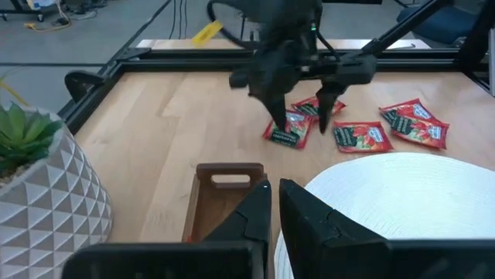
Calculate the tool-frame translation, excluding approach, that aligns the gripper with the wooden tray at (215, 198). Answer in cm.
You'd move 4.9 centimeters left and 10.3 centimeters down.
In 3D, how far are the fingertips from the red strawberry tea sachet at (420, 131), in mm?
The gap is 355 millimeters.
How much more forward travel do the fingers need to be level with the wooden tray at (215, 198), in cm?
14.9 centimeters along the approach axis.
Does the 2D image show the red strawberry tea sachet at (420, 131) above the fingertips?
Yes.
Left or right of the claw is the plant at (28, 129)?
For the plant at (28, 129), it's left.
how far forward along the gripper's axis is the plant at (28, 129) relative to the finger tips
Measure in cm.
That'd be 8.6 centimeters.
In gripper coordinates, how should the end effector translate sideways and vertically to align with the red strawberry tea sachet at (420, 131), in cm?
You'd move 24.1 centimeters right and 5.5 centimeters down.
